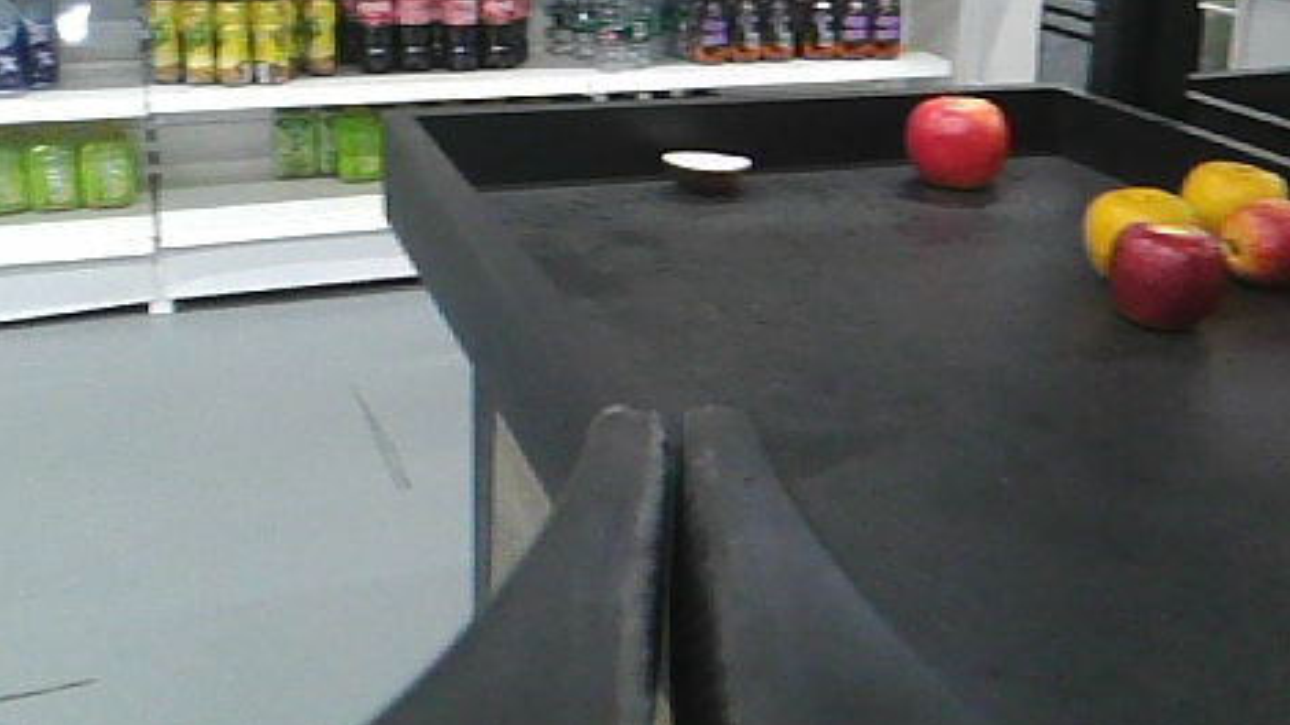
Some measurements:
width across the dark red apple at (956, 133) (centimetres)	9.2
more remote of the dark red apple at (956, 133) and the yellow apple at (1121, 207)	dark red apple
